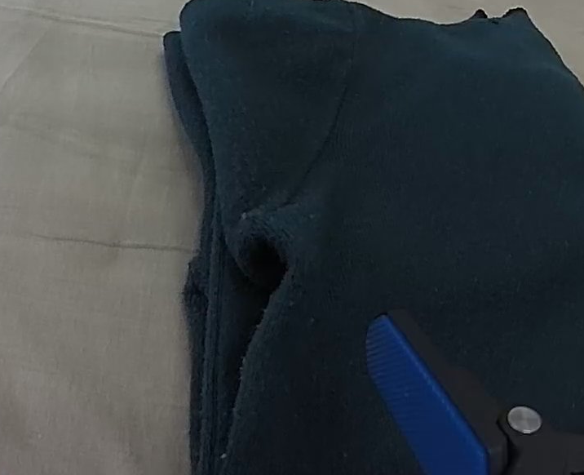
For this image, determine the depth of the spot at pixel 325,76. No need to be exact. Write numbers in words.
Twenty-three centimetres
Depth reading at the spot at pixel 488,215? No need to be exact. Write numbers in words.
Twenty-one centimetres
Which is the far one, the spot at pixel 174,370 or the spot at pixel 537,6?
The spot at pixel 537,6
